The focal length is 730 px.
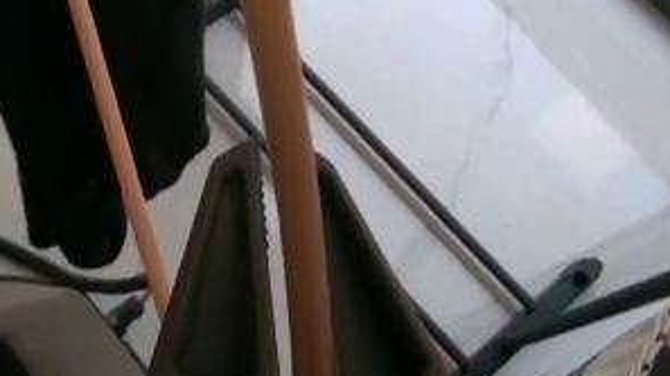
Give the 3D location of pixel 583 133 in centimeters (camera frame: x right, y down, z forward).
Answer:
(40.3, -9.0, 129.6)

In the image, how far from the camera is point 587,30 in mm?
1367

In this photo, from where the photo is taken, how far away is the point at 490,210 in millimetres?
1213

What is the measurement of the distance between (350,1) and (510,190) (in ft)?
1.369

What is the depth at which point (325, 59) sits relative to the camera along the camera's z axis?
124.2cm

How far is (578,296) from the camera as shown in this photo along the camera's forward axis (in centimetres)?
116.4

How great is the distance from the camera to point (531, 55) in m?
1.327

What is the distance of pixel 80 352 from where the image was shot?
75.5 centimetres

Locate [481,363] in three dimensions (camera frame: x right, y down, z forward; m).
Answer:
(0.205, 0.254, 1.104)

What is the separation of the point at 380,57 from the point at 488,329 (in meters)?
0.475

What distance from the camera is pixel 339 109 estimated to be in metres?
1.213

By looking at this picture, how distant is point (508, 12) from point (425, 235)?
44.9cm

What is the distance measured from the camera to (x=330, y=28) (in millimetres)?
1264

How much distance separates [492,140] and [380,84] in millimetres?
205

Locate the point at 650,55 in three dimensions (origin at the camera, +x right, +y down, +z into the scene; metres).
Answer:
(0.539, -0.232, 1.373)

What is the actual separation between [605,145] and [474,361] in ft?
1.455

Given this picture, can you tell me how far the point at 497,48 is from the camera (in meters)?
1.318
